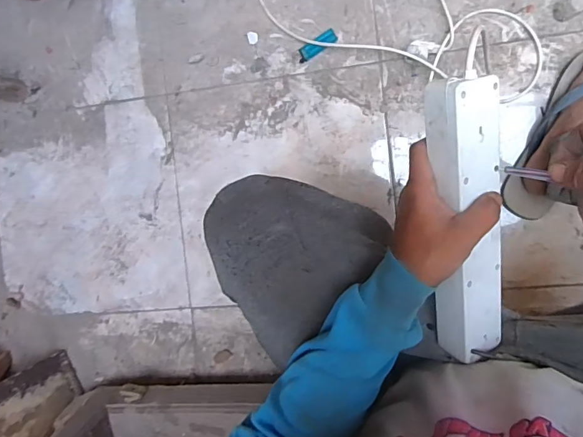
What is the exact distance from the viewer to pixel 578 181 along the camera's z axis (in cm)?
29.3

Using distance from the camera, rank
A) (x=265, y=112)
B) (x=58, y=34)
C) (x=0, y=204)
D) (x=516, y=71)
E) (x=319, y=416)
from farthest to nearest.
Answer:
(x=0, y=204) → (x=58, y=34) → (x=265, y=112) → (x=516, y=71) → (x=319, y=416)

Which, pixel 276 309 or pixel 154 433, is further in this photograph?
pixel 154 433

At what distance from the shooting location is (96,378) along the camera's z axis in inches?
37.87

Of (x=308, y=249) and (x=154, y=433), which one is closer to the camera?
(x=308, y=249)

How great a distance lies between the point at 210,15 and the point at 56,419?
76.5 cm

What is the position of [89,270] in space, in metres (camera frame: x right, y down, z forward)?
(-0.378, 0.094, 0.936)

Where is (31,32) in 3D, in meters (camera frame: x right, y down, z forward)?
(-0.487, -0.359, 0.903)

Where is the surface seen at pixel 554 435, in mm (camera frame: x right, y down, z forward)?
(183, 150, 302)

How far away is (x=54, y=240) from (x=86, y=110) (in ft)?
0.864

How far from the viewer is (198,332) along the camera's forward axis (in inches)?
34.84

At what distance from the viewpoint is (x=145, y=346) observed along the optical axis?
3.017ft

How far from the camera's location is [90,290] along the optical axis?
3.093 feet

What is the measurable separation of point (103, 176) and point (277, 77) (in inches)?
15.05

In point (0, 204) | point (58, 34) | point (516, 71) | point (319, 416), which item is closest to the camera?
point (319, 416)

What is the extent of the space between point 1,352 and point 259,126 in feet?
2.281

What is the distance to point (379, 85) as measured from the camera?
0.723 meters

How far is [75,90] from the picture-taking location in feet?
2.913

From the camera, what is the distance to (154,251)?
893 millimetres

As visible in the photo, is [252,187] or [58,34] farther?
[58,34]

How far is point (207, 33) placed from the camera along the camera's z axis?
0.803m

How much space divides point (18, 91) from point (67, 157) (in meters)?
0.152

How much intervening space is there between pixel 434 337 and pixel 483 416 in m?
0.115
